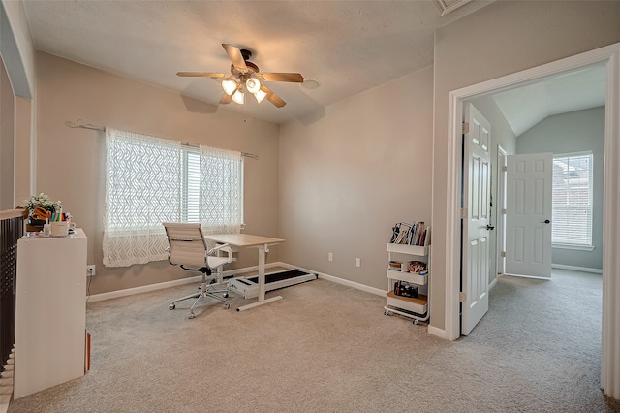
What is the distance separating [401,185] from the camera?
3.35 m

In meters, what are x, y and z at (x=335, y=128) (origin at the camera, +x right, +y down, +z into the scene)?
(0.40, -1.20, 4.12)

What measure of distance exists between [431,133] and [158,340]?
3400mm

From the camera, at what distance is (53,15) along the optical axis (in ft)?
7.37

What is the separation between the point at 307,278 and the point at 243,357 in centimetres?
212

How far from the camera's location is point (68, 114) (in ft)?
9.73

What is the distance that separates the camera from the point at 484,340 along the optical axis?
2.32 metres

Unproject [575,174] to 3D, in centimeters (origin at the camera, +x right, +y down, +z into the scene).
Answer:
(499, -61, 502)

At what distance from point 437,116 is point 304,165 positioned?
2.55m

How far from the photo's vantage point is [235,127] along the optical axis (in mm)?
4434

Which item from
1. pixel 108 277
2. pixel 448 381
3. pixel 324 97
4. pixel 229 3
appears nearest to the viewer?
pixel 448 381

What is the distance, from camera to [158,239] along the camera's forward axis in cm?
355

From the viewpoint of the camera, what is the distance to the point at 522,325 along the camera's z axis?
8.68ft

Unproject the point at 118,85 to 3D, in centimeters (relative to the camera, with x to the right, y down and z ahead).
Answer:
(-234, -148, 328)

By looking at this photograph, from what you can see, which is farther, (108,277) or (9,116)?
(108,277)

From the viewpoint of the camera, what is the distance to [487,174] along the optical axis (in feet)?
9.61

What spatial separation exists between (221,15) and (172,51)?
88cm

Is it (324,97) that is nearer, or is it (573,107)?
(324,97)

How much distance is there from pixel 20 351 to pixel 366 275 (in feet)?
10.7

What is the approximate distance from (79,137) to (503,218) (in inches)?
253

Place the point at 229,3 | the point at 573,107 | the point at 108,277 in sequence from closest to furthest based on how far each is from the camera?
the point at 229,3 → the point at 108,277 → the point at 573,107

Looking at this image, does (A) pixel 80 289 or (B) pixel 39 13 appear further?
(B) pixel 39 13

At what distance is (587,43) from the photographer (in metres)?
1.67
